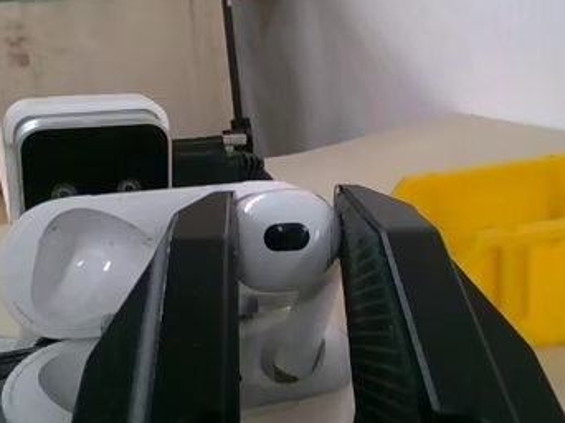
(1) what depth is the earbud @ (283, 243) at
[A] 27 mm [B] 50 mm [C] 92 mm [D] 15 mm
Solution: [C] 92 mm
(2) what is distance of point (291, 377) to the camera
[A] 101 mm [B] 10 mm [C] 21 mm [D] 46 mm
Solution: [A] 101 mm
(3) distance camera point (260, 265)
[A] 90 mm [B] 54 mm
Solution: [A] 90 mm
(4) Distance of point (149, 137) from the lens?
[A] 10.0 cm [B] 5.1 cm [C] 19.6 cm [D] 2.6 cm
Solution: [C] 19.6 cm
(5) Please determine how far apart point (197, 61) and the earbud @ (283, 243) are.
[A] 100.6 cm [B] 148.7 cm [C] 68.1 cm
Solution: [A] 100.6 cm
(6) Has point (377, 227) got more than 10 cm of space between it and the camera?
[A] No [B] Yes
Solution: [A] No
